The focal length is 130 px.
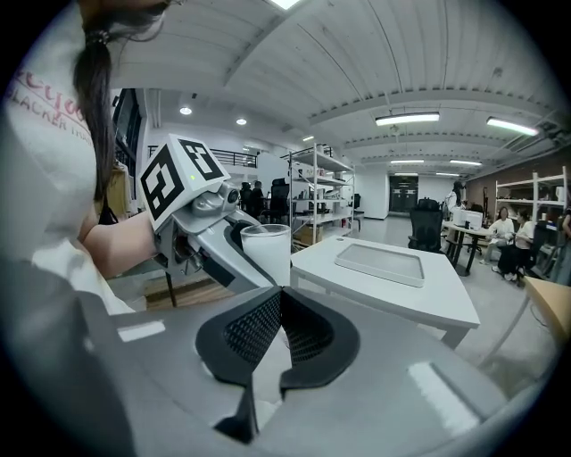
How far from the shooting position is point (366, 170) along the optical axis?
5.49 metres

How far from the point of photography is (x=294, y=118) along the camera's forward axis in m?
2.37

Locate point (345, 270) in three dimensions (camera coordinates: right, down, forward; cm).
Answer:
(23.8, 17.7, 49.4)

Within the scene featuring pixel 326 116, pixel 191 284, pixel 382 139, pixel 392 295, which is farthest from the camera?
pixel 382 139

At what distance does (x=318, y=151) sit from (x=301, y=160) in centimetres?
36.2

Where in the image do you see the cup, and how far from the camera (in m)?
[266, 250], 0.134 m

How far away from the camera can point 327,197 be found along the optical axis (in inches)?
116.65

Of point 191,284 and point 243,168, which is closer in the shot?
point 191,284

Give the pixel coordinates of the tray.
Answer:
(379, 261)

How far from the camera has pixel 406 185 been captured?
5.03 meters

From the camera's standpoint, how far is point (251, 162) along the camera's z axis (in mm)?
7730

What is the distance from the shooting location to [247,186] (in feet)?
9.77

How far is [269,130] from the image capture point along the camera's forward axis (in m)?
6.46

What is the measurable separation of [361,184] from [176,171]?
276.52 inches

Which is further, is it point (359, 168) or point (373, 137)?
point (359, 168)

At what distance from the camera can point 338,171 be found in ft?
11.52

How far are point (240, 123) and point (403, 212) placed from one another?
9200 millimetres

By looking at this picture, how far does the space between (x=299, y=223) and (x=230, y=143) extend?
20.893 ft

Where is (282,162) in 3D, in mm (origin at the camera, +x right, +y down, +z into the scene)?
(-183, -3534, 7079)
